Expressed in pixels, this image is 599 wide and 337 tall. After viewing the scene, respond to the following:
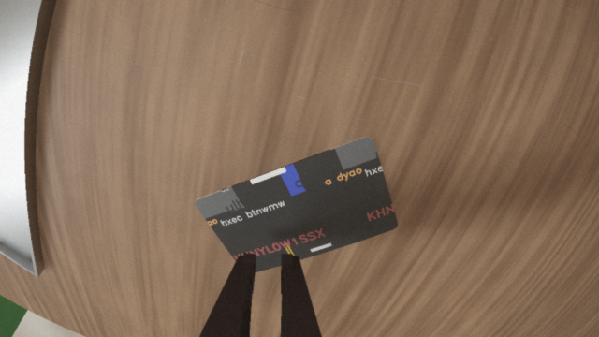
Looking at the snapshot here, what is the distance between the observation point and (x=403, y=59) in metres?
0.110

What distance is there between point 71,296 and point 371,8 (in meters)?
0.273

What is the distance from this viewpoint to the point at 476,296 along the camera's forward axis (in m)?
0.185

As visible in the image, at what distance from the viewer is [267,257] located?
0.157m

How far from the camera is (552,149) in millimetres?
130

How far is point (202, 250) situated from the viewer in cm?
15.5

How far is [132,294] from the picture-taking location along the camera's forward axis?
176 mm

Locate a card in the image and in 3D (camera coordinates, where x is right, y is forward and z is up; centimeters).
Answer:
(304, 206), at (0.2, 14.1, -1.7)

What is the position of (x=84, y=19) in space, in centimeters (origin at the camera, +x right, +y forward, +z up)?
(-8.9, 9.7, 6.2)

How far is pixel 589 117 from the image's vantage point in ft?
0.394

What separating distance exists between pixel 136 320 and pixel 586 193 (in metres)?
0.337

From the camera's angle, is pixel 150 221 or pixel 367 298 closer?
pixel 150 221

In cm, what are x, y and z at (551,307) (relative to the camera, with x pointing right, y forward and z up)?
(25.0, 21.3, -13.8)

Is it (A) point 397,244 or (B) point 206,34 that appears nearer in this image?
(B) point 206,34

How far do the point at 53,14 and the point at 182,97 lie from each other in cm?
7.6

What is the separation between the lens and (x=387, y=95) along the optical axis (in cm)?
11.7

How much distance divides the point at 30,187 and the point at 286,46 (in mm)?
159

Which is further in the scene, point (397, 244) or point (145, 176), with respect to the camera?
point (397, 244)
